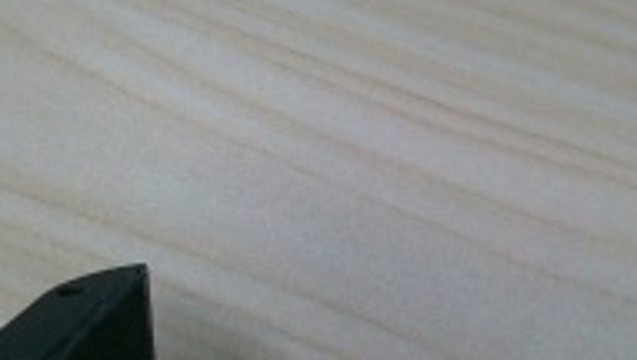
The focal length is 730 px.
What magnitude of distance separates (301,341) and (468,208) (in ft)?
0.11

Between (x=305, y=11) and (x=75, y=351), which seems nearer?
(x=75, y=351)

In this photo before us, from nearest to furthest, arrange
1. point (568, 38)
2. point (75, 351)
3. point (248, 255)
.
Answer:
point (75, 351) → point (248, 255) → point (568, 38)

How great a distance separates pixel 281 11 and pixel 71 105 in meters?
0.04

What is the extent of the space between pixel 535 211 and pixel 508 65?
0.03m

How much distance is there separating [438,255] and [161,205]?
46 millimetres

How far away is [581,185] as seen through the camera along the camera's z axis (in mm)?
117

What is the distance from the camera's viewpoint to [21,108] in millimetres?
134

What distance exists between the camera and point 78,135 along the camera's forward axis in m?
0.13

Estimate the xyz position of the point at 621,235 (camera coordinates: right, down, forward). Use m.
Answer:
(0.048, 0.009, 0.111)

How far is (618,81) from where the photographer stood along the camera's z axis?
0.422 ft

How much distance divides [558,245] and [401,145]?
3.1 cm

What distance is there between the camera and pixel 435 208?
11.7 cm

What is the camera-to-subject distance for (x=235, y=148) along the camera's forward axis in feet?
0.41

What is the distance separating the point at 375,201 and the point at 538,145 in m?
0.03

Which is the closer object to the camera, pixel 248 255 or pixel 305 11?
pixel 248 255

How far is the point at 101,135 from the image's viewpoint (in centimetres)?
13.0

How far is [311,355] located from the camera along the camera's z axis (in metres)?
0.10

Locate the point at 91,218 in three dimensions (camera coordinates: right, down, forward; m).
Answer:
(-0.036, 0.006, 0.120)

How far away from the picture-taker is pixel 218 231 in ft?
0.38

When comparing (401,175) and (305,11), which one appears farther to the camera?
(305,11)

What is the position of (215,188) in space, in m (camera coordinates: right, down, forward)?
(-0.017, 0.002, 0.122)

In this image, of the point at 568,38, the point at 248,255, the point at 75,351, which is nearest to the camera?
the point at 75,351
